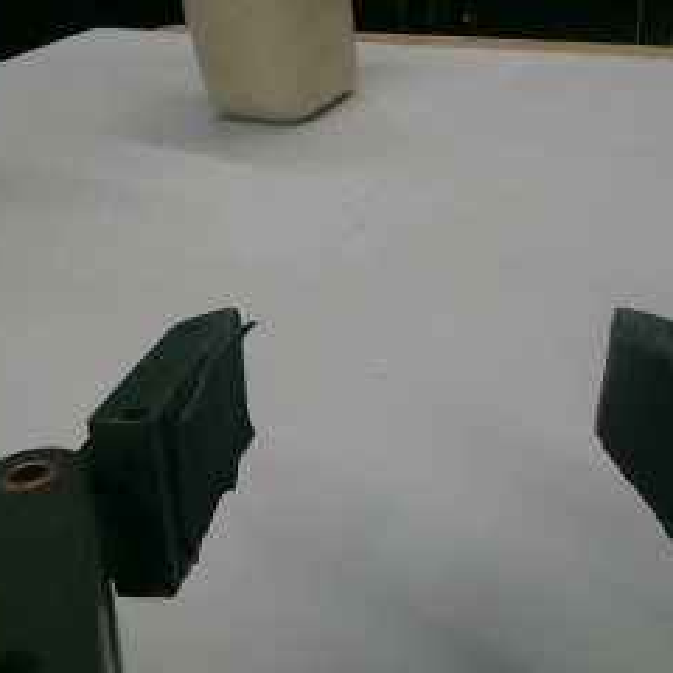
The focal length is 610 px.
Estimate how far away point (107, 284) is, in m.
0.25
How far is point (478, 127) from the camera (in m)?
0.34
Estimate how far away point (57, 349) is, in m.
0.22
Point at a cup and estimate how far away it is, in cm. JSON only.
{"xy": [273, 54], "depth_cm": 33.9}
